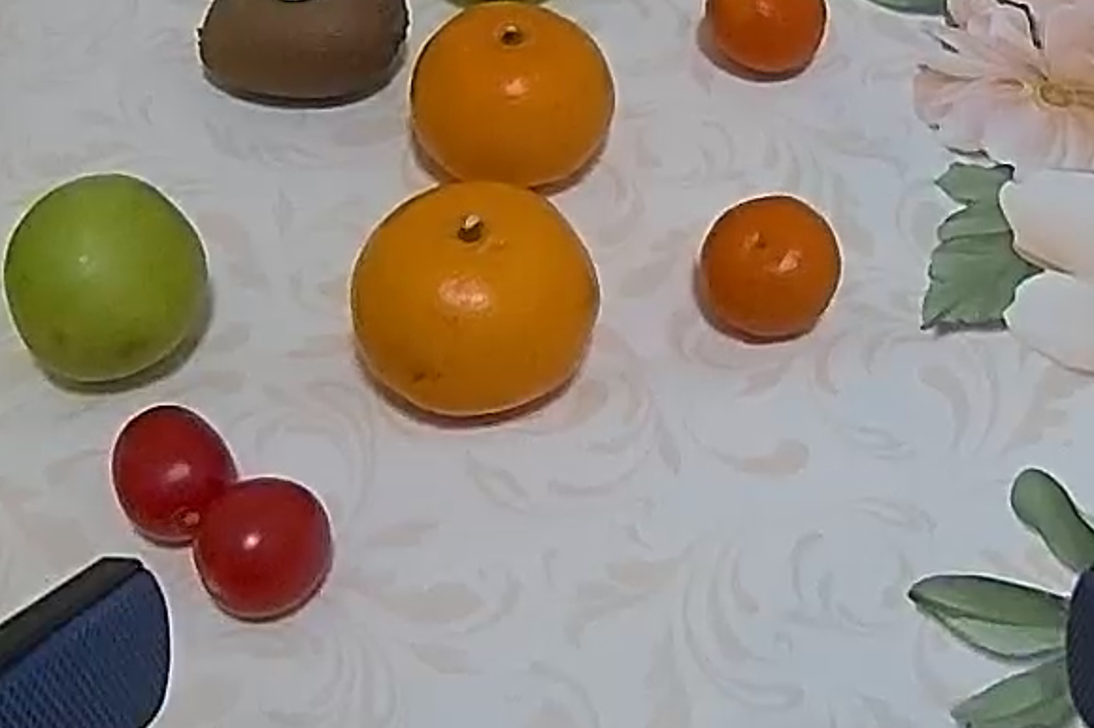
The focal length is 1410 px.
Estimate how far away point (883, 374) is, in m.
0.372
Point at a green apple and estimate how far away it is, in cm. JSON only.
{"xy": [100, 268], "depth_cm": 33.8}
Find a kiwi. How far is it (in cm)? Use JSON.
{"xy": [321, 21], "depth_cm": 41.8}
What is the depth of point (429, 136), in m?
0.404
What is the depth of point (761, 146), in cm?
42.9
